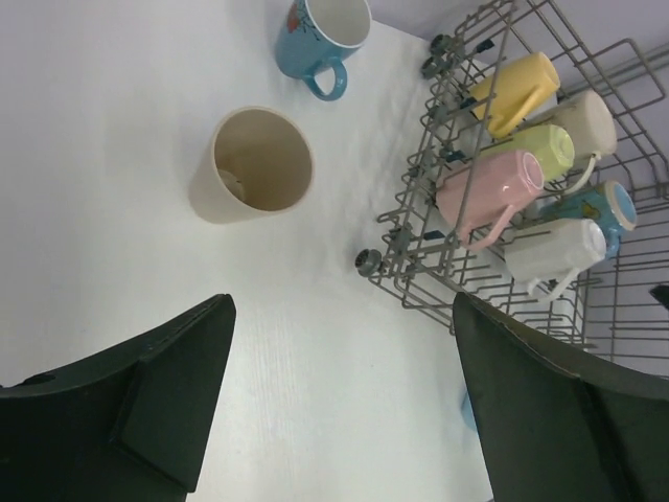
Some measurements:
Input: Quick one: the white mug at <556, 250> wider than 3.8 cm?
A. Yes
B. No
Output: A
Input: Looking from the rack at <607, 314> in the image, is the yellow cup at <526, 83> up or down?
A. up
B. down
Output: A
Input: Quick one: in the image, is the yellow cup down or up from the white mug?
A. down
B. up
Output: B
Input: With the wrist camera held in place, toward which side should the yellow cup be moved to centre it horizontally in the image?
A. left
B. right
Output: A
